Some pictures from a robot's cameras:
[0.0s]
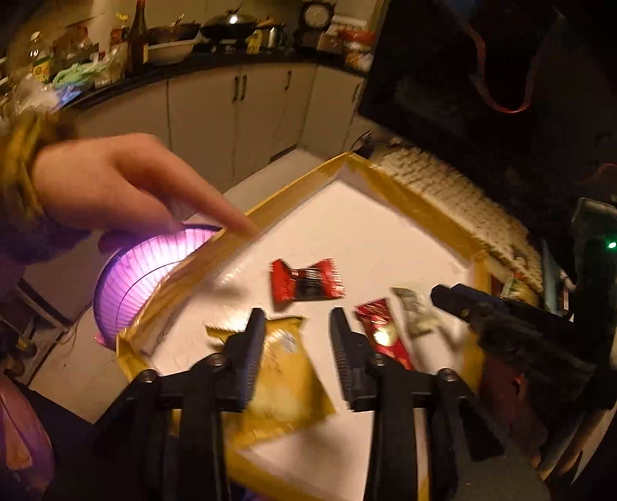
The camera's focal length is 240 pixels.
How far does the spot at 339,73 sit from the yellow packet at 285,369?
1.67 metres

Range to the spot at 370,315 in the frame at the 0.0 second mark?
0.18 metres

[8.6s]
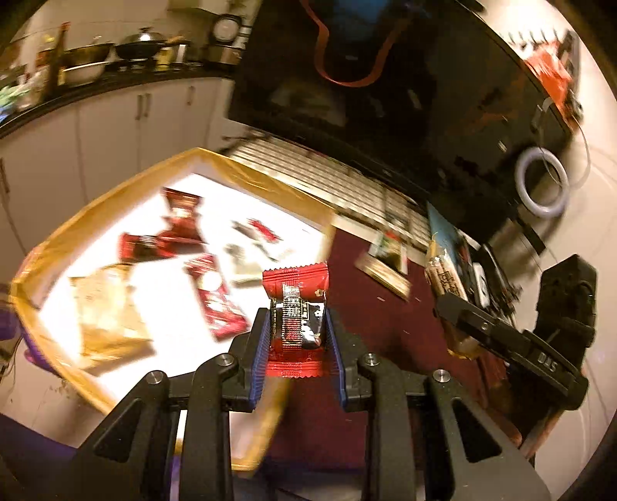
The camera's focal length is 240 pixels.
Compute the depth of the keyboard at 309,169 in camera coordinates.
0.41 metres

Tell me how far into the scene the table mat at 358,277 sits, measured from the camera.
0.31 metres

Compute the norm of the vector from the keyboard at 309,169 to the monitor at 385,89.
0.21 metres

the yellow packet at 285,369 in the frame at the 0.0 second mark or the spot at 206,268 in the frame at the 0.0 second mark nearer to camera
The yellow packet at 285,369 in the frame at the 0.0 second mark

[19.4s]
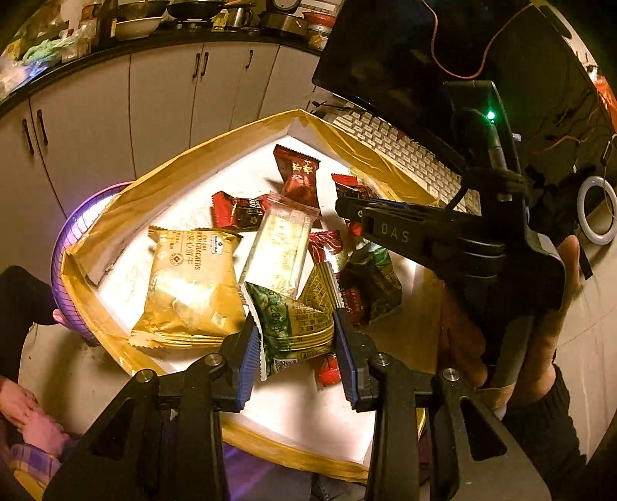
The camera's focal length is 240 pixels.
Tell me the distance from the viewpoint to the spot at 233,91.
1.11 metres

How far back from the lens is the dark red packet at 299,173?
0.20 metres

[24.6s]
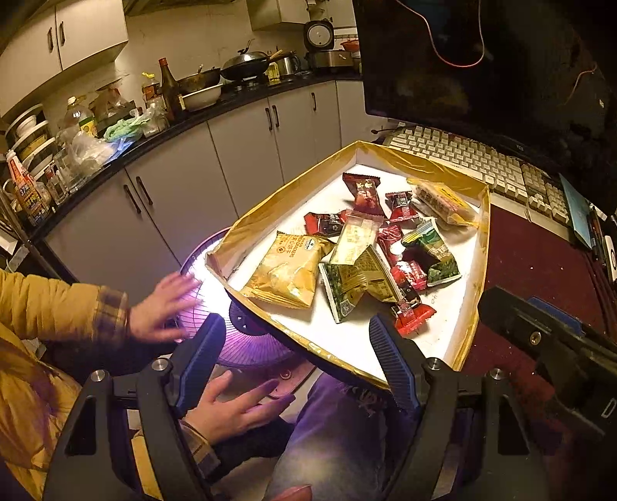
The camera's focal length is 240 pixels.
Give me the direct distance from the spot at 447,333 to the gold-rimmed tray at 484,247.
0.10 metres

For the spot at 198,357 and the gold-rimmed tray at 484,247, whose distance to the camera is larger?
The gold-rimmed tray at 484,247

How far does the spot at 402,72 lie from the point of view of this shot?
0.34 metres

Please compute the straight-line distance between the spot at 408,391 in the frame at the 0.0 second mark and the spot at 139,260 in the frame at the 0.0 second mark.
0.41 metres

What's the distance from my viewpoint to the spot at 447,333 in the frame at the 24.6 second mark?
0.17 metres

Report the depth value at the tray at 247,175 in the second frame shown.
0.33 metres

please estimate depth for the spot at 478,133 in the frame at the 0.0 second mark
0.28 metres

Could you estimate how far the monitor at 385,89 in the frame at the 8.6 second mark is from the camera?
0.33 metres

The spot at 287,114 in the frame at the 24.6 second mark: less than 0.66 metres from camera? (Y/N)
N

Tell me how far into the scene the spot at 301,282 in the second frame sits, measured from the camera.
0.13 metres

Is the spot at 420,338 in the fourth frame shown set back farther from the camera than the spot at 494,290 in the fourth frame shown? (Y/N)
Y

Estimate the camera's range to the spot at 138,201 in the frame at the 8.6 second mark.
0.23 metres

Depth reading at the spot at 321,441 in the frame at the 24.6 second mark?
0.26 metres

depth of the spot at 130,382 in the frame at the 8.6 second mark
0.12 metres

